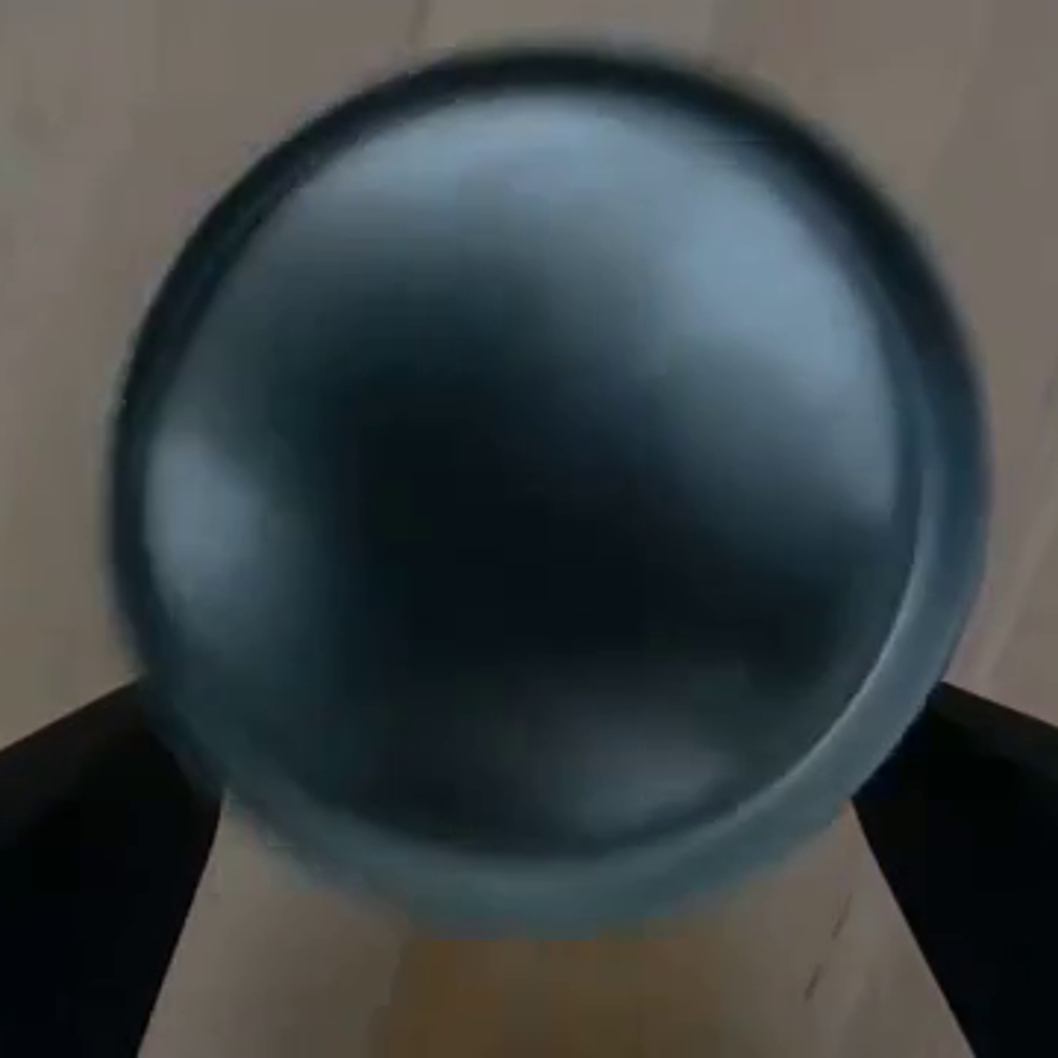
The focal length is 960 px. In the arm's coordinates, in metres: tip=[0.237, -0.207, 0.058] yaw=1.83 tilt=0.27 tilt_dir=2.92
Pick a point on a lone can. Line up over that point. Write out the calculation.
Lone can: at (542, 515)
Where the gripper would land: (549, 704)
Error right in the picture ≈ -0.008 m
Error up in the picture ≈ 0.025 m
Picture right, in the arm's axes = (cos(yaw), sin(yaw)) = (cos(1.83), sin(1.83)) = (-0.256, 0.967)
Picture up, in the arm's axes = (-sin(yaw), cos(yaw)) = (-0.967, -0.256)
Move = error right × picture right + error up × picture up = -0.008 × (-0.256, 0.967) + 0.025 × (-0.967, -0.256) = (-0.022, -0.014) m
Target = tip + move = (0.237, -0.207) + (-0.022, -0.014) = (0.215, -0.221) m
Distance to move = √((-0.022)² + (-0.014)²) = 0.026 m
Already lined up (within 0.02 m)? 0.026 ≥ 0.02, so no
